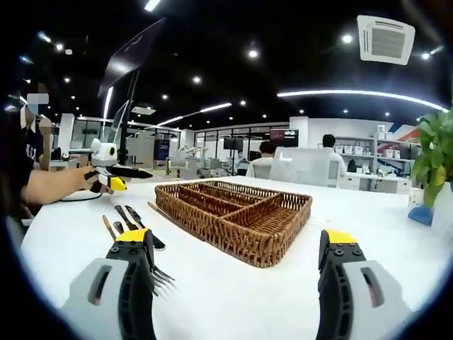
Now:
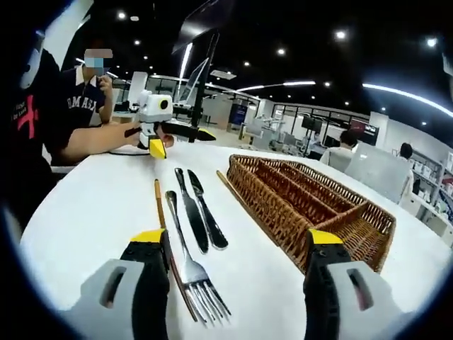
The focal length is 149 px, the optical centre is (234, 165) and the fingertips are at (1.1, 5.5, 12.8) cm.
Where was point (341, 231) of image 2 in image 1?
[258, 220]
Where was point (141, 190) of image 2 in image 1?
[94, 225]
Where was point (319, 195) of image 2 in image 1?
[235, 200]
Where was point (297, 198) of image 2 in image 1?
[213, 206]
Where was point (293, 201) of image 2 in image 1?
[211, 209]
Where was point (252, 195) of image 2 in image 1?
[177, 212]
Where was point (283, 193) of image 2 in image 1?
[202, 205]
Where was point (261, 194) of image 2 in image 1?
[184, 210]
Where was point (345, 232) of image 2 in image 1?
[263, 220]
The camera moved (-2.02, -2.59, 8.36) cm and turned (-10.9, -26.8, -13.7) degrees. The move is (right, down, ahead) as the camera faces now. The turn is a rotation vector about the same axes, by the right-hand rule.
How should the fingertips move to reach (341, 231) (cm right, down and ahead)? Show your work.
Match in image 1: (258, 220)
Lens distortion: too large to triangulate
Depth by eye ≈ 19.2 cm
Right of the camera ≈ 18.8 cm
Down from the camera ≈ 11.6 cm
Offset = (right, down, depth) - fingertips = (18.8, 11.6, 19.2) - (1.1, 5.5, 12.8) = (17.7, 6.1, 6.4) cm
Between the fingers? no
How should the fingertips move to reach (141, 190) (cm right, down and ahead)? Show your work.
Match in image 1: (94, 225)
Lens distortion: too large to triangulate
Depth by eye ≈ 21.3 cm
Right of the camera ≈ -15.7 cm
Down from the camera ≈ 4.4 cm
Offset = (right, down, depth) - fingertips = (-15.7, 4.4, 21.3) - (1.1, 5.5, 12.8) = (-16.8, -1.1, 8.5) cm
Between the fingers? no
